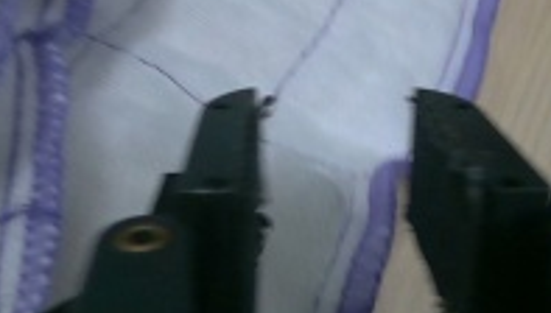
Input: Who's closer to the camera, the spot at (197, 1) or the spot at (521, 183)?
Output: spot at (521, 183)
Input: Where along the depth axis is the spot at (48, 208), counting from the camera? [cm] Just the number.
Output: 11.9
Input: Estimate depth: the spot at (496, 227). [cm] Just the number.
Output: 7.4
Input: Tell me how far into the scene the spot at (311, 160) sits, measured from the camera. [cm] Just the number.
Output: 15.0
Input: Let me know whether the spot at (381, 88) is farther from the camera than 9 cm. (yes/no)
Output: yes
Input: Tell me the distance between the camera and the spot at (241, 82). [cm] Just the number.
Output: 15.7
